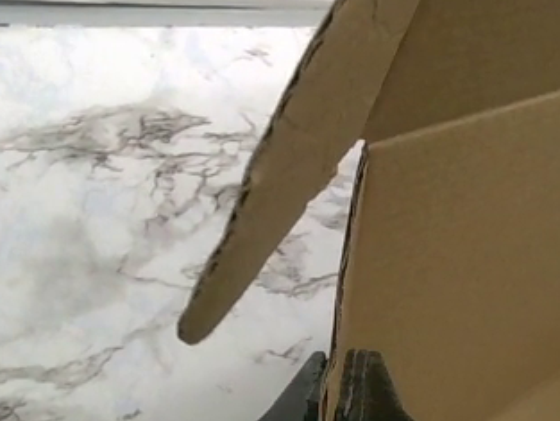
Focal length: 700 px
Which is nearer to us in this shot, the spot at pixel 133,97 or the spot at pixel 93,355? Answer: the spot at pixel 93,355
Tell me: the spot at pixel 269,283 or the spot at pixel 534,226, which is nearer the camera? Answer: the spot at pixel 534,226
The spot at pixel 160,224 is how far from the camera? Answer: about 38.2 cm
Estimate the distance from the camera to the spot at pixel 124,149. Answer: about 40.0 cm
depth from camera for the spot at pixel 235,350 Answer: about 35.6 cm
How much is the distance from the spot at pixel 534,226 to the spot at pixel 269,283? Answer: about 21.0 cm
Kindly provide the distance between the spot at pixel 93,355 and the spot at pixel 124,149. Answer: about 11.9 cm
